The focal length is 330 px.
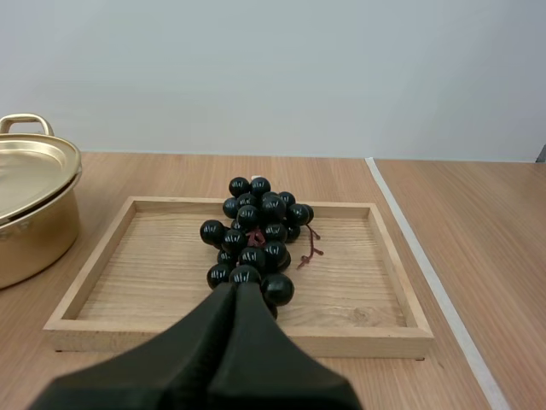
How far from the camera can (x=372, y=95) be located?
1.409ft

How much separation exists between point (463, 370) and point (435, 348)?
21 millimetres

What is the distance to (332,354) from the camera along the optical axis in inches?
9.01

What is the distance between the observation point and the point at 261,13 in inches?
14.66

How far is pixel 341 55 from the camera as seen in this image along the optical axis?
0.400 meters

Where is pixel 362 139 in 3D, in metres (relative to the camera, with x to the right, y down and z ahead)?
(0.123, -0.097, 0.467)

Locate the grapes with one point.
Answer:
[253,235]

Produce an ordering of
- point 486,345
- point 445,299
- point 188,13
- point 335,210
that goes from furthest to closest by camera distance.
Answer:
point 188,13 → point 335,210 → point 445,299 → point 486,345

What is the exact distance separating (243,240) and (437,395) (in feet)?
0.555

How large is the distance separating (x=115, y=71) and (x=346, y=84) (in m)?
0.291

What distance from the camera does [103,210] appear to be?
36.1 cm

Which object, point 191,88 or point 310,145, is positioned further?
point 310,145

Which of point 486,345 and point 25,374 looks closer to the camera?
point 25,374

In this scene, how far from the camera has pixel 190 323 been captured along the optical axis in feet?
0.267

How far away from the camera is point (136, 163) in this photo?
0.450 m

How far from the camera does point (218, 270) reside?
239mm

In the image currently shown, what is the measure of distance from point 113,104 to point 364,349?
1.366ft

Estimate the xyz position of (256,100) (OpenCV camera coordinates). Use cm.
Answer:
(-2.5, -14.1, 43.3)
